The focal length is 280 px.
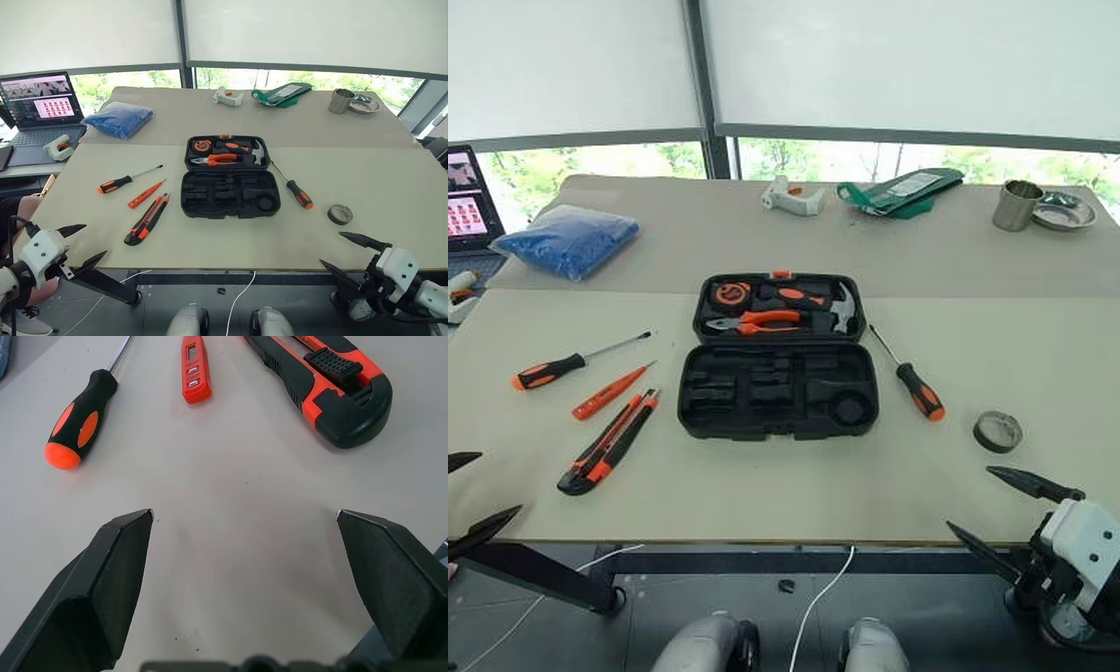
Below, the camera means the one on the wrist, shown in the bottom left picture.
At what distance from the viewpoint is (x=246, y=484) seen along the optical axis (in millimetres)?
129

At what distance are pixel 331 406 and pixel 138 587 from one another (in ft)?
0.353

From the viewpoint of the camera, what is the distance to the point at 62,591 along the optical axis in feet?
0.192

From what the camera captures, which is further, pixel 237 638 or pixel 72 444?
pixel 72 444

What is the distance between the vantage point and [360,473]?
113 millimetres

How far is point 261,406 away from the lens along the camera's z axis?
146mm

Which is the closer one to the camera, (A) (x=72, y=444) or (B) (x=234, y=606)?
(B) (x=234, y=606)

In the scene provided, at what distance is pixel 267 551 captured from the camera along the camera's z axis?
113 millimetres

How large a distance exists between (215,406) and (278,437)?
0.159ft

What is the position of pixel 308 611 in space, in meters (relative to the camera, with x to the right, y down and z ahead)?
(0.031, 0.038, 0.098)

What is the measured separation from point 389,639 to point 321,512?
5.2cm

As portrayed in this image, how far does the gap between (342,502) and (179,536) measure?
0.073m

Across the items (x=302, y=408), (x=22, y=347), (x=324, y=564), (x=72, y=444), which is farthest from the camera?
(x=22, y=347)

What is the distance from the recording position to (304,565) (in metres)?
0.105

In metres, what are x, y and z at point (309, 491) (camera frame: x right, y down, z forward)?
(0.038, -0.006, 0.117)

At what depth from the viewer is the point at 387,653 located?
0.088 metres

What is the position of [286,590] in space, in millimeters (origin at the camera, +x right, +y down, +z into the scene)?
(25, 32, 104)

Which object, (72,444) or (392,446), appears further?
(72,444)

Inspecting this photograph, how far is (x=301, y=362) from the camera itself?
13.7 cm

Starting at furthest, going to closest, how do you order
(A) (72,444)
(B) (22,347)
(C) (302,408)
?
1. (B) (22,347)
2. (A) (72,444)
3. (C) (302,408)

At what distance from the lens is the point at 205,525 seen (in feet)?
0.418

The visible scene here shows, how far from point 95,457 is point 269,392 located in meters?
0.121
